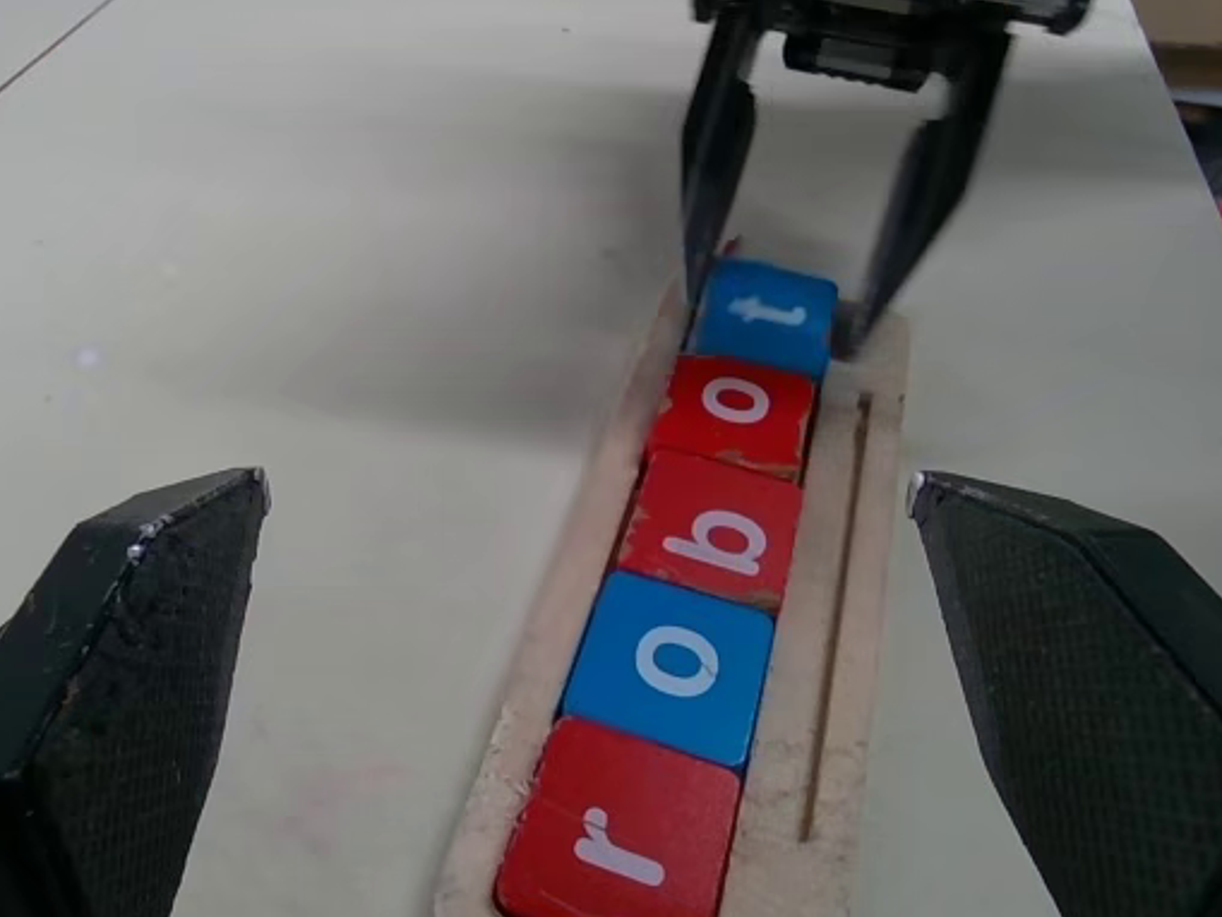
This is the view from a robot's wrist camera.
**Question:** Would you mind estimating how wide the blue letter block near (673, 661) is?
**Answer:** 3.1 cm

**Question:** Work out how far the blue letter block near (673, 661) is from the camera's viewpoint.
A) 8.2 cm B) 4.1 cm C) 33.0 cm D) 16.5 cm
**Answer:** D

